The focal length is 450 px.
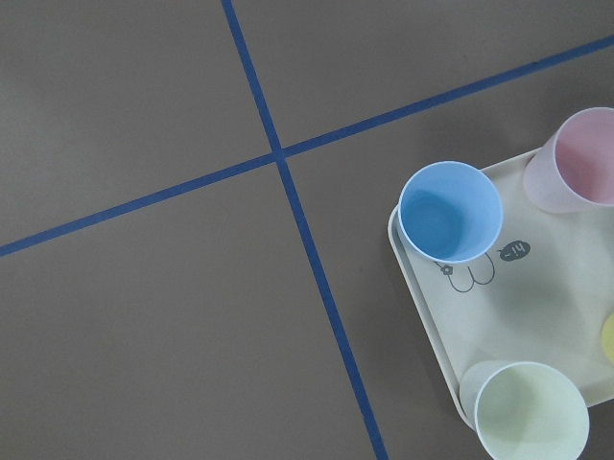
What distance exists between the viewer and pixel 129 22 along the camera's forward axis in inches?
18.34

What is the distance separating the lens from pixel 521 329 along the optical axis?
0.40 meters

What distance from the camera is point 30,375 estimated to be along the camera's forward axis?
419 millimetres

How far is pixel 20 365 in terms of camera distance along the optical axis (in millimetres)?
421

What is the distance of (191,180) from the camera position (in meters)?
0.44

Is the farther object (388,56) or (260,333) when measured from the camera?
(388,56)

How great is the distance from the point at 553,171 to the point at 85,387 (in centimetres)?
44.2

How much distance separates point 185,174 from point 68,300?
0.538 feet

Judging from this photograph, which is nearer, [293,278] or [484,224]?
[484,224]

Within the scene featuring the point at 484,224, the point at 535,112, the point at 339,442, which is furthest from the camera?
the point at 535,112

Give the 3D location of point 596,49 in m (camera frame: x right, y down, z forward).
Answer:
(0.280, -0.178, 0.429)

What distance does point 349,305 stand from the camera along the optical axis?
40.9 centimetres

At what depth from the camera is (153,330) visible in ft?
1.37

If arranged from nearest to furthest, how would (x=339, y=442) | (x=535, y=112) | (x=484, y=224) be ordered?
(x=484, y=224)
(x=339, y=442)
(x=535, y=112)

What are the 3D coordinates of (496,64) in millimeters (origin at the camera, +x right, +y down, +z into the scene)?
(184, -164, 434)

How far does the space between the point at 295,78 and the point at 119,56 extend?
18.6cm

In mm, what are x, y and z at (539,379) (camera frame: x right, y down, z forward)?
(182, 115, 348)

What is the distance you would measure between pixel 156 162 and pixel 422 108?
0.27 metres

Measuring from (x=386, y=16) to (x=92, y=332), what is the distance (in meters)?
0.42

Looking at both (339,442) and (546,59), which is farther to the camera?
(546,59)

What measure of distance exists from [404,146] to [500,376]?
225 millimetres

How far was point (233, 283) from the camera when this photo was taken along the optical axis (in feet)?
1.38

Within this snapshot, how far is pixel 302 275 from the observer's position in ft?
1.36
